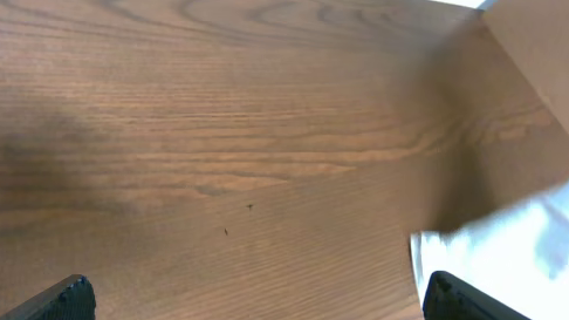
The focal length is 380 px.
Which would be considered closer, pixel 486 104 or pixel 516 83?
pixel 486 104

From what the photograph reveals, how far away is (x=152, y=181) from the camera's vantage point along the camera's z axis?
0.334m

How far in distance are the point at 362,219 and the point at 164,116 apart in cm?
24.4

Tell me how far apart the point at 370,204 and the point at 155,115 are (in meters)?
0.264

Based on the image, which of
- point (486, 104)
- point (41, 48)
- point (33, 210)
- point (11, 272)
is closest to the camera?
point (11, 272)

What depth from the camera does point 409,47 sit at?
703mm

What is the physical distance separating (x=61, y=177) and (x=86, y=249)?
6.4 cm

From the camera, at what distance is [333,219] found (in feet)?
1.371

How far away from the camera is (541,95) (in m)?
0.880

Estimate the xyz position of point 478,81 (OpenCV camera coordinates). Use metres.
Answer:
(0.377, -0.154, 0.775)

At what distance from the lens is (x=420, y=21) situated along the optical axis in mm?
783

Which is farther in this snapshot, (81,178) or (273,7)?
(273,7)

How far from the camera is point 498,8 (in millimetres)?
928

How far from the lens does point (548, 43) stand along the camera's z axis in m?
0.859

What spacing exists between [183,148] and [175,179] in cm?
3.7

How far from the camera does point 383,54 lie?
2.114 feet

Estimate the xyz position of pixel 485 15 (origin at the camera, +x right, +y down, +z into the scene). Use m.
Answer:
(0.481, -0.347, 0.951)

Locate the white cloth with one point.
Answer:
[561, 238]
